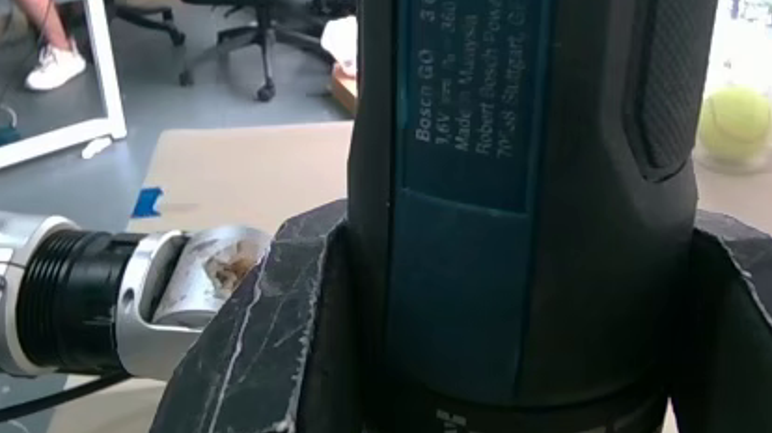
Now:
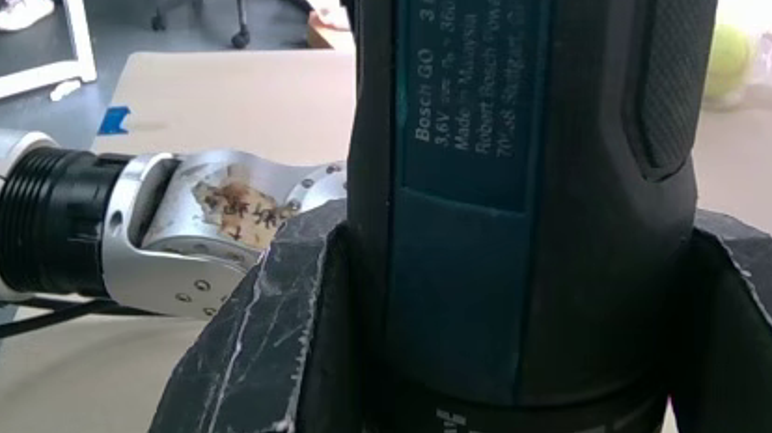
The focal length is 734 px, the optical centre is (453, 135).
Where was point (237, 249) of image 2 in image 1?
hidden
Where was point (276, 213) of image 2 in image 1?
hidden
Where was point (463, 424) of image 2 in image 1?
on the gripper
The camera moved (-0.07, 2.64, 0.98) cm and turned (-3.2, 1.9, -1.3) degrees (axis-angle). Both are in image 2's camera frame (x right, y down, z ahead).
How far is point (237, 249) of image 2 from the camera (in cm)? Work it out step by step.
Same point in image 1: hidden, so can't triangulate
Depth: about 26.7 cm
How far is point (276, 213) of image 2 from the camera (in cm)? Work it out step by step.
Same point in image 1: hidden, so can't triangulate
Depth: about 27.9 cm
